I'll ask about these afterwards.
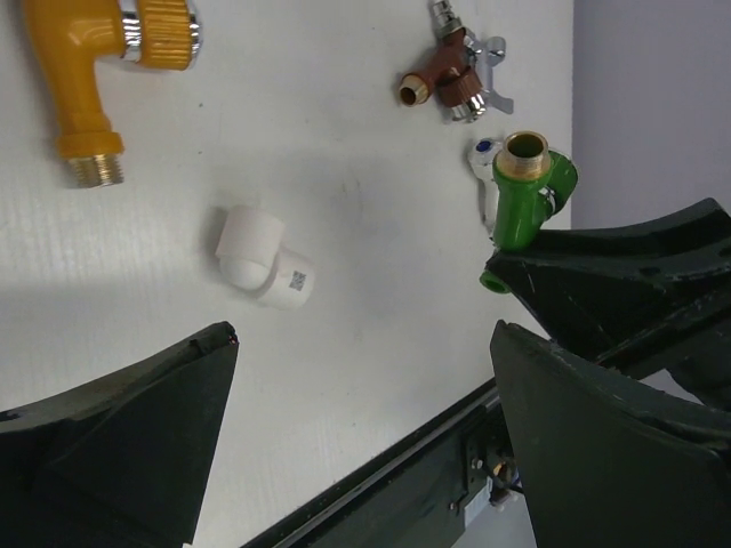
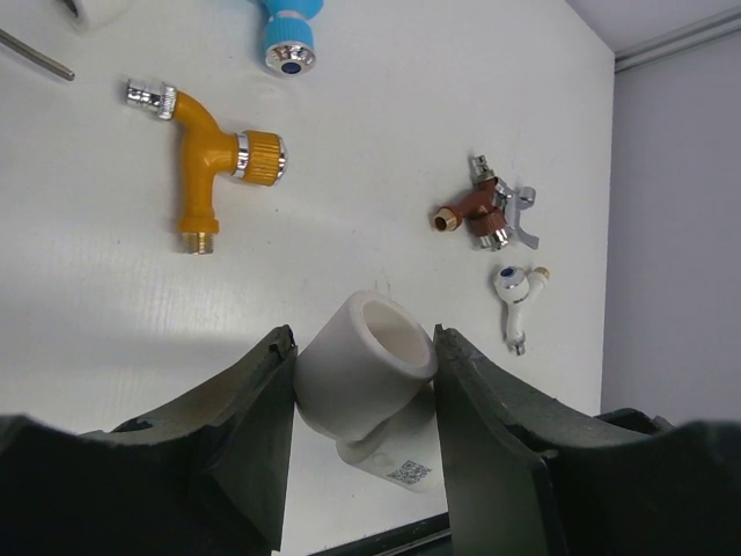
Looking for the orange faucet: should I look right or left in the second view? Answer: left
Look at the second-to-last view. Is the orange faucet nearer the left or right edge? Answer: left
